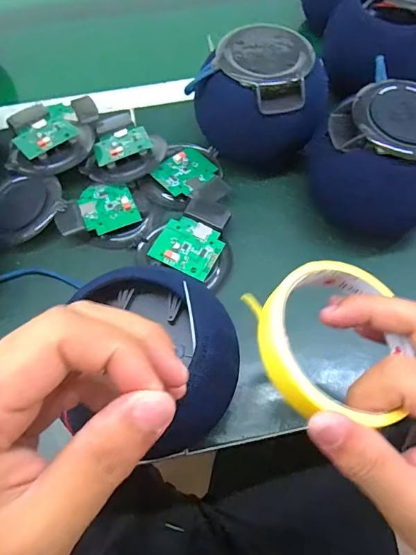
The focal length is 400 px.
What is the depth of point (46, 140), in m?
0.43
